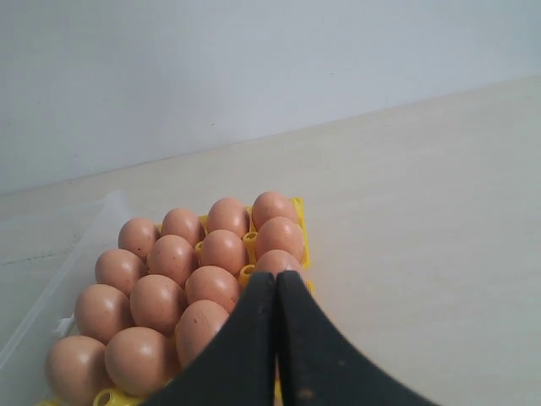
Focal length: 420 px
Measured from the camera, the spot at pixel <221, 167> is 64.5 centimetres away.
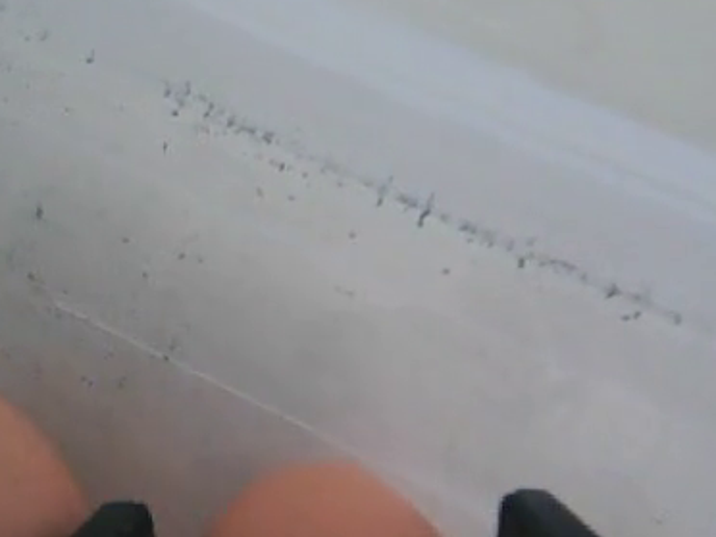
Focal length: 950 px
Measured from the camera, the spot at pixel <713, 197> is 14.2 centimetres away.
